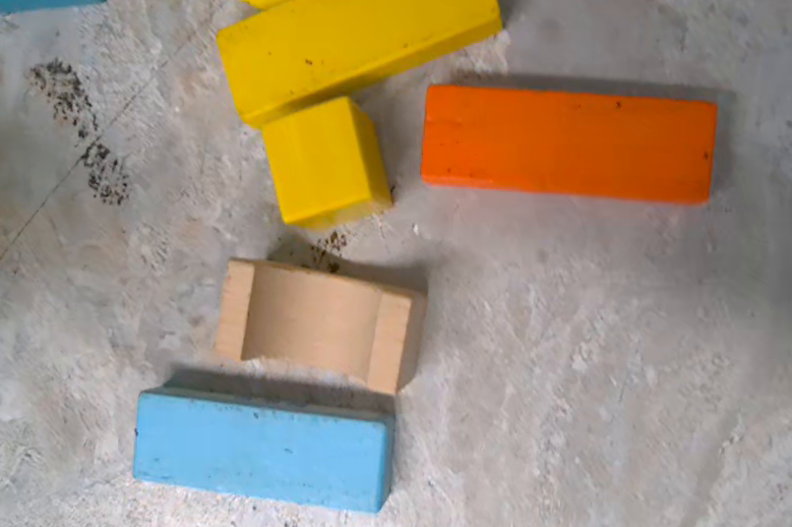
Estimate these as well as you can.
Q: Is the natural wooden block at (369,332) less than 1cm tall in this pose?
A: no
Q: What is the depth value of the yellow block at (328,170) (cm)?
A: 20.1cm
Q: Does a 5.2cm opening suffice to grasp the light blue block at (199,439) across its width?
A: yes
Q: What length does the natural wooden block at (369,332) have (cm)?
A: 6.3cm
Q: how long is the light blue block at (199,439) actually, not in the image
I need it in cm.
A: 8.7cm
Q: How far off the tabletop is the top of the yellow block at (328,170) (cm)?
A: 2.9cm
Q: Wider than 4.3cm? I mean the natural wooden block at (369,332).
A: no
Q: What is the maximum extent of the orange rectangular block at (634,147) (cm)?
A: 8.9cm
